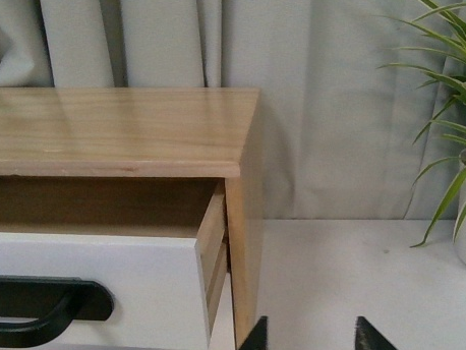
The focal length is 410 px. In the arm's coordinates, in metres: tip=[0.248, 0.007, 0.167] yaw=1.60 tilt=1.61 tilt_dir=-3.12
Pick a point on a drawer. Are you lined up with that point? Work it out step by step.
Drawer: pixel (77, 266)
Spot straight below the gripper: below the image
Offset right in the image ≈ -0.115 m
Offset up in the image ≈ 0.110 m
Image right, in the arm's axes = (cos(yaw), sin(yaw)) = (cos(1.60), sin(1.60)) = (-0.029, 1.000)
Image up, in the arm's axes = (-sin(yaw), cos(yaw)) = (-1.000, -0.029)
Move = offset right × image right + offset up × image up = -0.115 × (-0.029, 1.000) + 0.110 × (-1.000, -0.029) = (-0.107, -0.118) m
New position = tip + move = (0.248, 0.007) + (-0.107, -0.118) = (0.141, -0.111) m
Distance to move = √((-0.107)² + (-0.118)²) = 0.159 m
Lined up (within 0.02 m)? 0.159 ≥ 0.02, so no
